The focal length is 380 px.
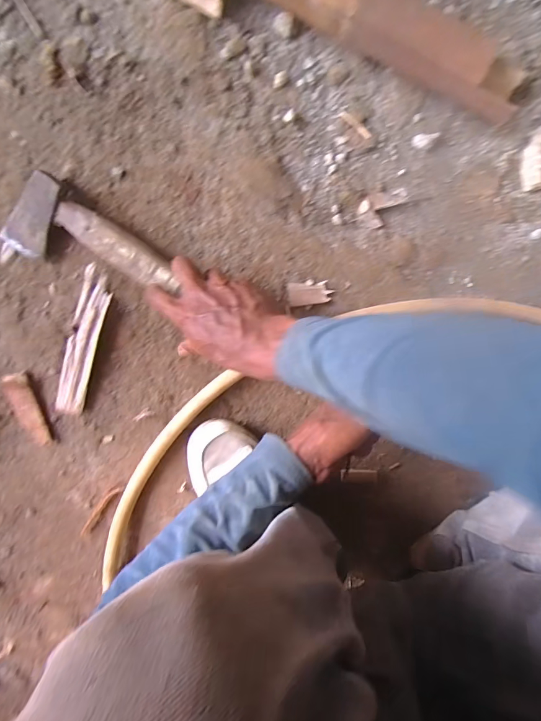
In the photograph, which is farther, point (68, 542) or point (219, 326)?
point (68, 542)

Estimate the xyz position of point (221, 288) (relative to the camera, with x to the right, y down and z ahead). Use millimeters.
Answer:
(-47, -69, 364)

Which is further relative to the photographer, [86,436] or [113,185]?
[86,436]

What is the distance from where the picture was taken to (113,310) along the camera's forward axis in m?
0.445

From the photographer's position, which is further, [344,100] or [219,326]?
[344,100]

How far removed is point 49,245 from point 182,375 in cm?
20.7

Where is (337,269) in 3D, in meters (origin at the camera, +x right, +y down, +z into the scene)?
(0.083, -0.112, 0.466)

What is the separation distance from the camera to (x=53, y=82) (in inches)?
16.01

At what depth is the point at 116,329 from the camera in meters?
0.450

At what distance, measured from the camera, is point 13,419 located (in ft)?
1.551

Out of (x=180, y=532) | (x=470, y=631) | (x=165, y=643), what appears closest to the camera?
(x=165, y=643)

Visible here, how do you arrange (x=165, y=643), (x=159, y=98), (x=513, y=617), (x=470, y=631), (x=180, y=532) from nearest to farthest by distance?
(x=165, y=643), (x=513, y=617), (x=470, y=631), (x=180, y=532), (x=159, y=98)

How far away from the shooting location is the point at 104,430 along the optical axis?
0.482 m

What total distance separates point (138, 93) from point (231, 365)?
326mm

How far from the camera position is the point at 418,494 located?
0.527m

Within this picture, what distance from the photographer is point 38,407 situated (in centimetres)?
47.3

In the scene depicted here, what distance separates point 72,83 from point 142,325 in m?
0.266

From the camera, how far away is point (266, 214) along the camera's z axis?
1.489 ft

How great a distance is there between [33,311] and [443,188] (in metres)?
0.516

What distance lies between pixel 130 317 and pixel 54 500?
0.268 m

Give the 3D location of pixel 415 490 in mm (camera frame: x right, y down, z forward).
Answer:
(202, 180, 527)

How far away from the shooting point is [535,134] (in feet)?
1.476

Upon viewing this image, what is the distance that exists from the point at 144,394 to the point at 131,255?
0.548ft
